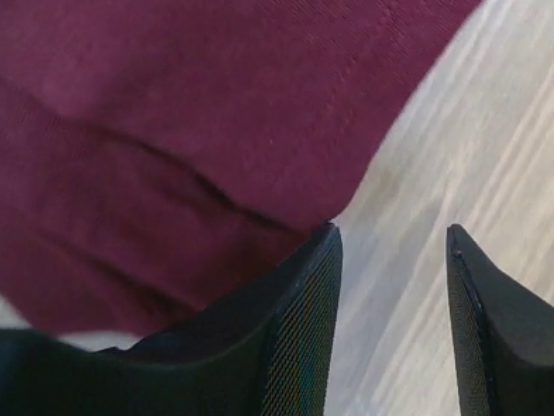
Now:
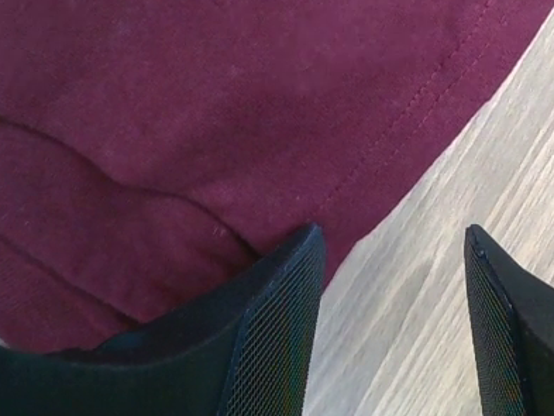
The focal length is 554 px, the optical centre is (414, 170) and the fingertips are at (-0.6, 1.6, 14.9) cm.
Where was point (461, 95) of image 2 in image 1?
[440, 6]
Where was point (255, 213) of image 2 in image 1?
[228, 161]
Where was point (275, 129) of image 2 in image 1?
[228, 59]
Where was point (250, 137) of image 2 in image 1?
[201, 70]
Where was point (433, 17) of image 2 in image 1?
out of view
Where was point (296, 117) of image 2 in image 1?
[249, 45]
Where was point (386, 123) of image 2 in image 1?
[356, 46]
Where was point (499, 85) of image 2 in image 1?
out of view
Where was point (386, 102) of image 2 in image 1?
[352, 20]
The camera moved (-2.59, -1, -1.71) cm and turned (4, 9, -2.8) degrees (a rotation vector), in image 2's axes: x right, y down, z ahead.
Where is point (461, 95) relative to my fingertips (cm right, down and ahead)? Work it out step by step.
Match in image 1: (440, 6)
Lens distortion: small
Without the rotation = (440, 6) rotated by (-4, -9, 2.8) degrees = (360, 46)
Parallax in x = 360 - 461 = -101 px
Pixels from centre = 360 - 414 = -54 px
Depth = (focal length * move right - pixels from centre * move ahead) / parallax = (554 * (-2.59) - (-54) * (-1.71)) / (-101) = (-1434.86 - 92.34) / (-101) = -1527.2 / (-101) = 15.1 cm
Right of the camera = (x - centre x) * depth / focal length = (461 - 414) * 15.1 / 554 = 1.3 cm
Down from the camera = (y - centre y) * depth / focal length = (95 - 170) * 15.1 / 554 = -2.0 cm
From the fingertips = (right, down, depth) - fingertips = (1.3, -2.0, 15.1) - (-0.6, 1.6, 14.9) = (1.9, -3.6, 0.2) cm
Between the fingers? no
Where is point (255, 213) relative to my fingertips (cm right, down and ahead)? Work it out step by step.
Match in image 1: (228, 161)
Lens distortion: small
Without the rotation = (228, 161) rotated by (-4, -9, 2.8) degrees = (124, 189)
Parallax in x = 124 - 255 = -131 px
Pixels from centre = 124 - 414 = -290 px
Depth = (focal length * move right - pixels from centre * move ahead) / parallax = (554 * (-2.59) - (-290) * (-1.71)) / (-131) = (-1434.86 - 495.9) / (-131) = -1930.76 / (-131) = 14.7 cm
Right of the camera = (x - centre x) * depth / focal length = (255 - 414) * 14.7 / 554 = -4.2 cm
Down from the camera = (y - centre y) * depth / focal length = (213 - 170) * 14.7 / 554 = 1.1 cm
From the fingertips = (right, down, depth) - fingertips = (-4.2, 1.1, 14.7) - (-0.6, 1.6, 14.9) = (-3.6, -0.5, -0.2) cm
Between the fingers? maybe
